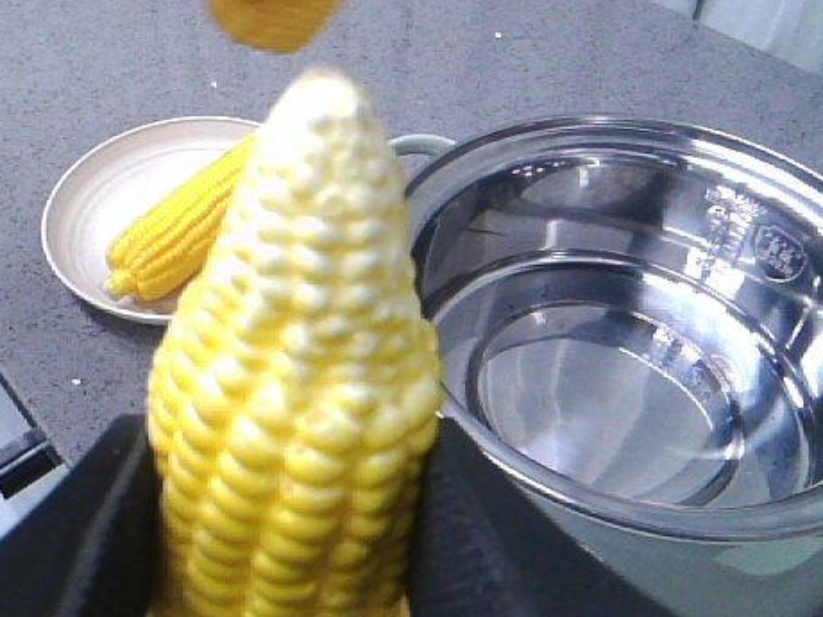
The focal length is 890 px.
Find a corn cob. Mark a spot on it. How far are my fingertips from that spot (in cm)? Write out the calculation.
Where the fingertips would meet: at (286, 480), depth ≈ 12.0 cm
Corn cob: at (296, 385), depth ≈ 9.6 cm
Ahead = object depth − fingertip depth = 9.6 − 12.0 = -2.4 cm
Right of the fingertips ≈ 0.1 cm
Down from the fingertips ≈ -1.6 cm
Distance = √(ahead² + right² + down²) = √((-2.4)² + 0.1² + (-1.6)²) = 2.9 cm
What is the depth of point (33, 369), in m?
0.539
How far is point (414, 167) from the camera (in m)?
0.616
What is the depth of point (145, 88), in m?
0.737
